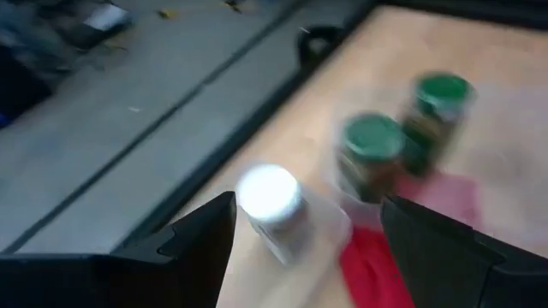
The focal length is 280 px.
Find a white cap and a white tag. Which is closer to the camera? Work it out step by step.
White cap: pixel (267, 186), depth ≈ 21.5 cm
White tag: pixel (109, 14), depth ≈ 260.0 cm
Compare the depths: 21.5 < 260.0
Closer: white cap
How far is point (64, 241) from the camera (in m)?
1.360
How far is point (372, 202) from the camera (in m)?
0.251
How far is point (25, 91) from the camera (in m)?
2.031
